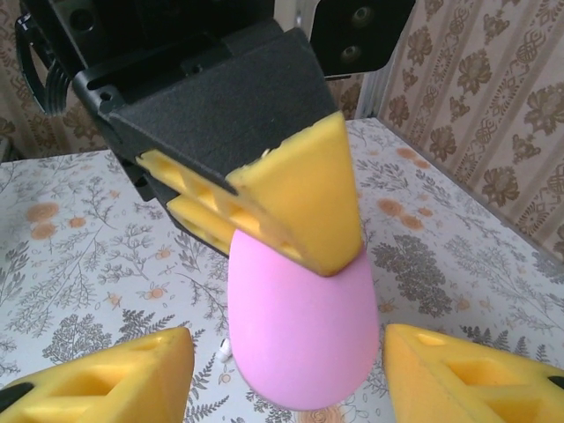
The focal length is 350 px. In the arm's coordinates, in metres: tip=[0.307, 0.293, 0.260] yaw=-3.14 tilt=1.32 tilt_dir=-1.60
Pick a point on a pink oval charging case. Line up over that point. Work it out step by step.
Pink oval charging case: at (304, 328)
Where the gripper would land: (288, 342)
Offset right in the picture ≈ 0.003 m
Offset up in the picture ≈ -0.001 m
Picture right, in the arm's axes = (cos(yaw), sin(yaw)) = (cos(-3.14), sin(-3.14)) = (-1.000, -0.002)
Picture up, in the arm's axes = (-sin(yaw), cos(yaw)) = (0.002, -1.000)
Move = offset right × picture right + offset up × picture up = 0.003 × (-1.000, -0.002) + (-0.001) × (0.002, -1.000) = (-0.003, 0.001) m
New position = tip + move = (0.307, 0.293) + (-0.003, 0.001) = (0.304, 0.294) m
Length of the move = √((-0.003)² + 0.001²) = 0.003 m
Lined up to begin with (within 0.02 m)? 0.003 < 0.02, so yes
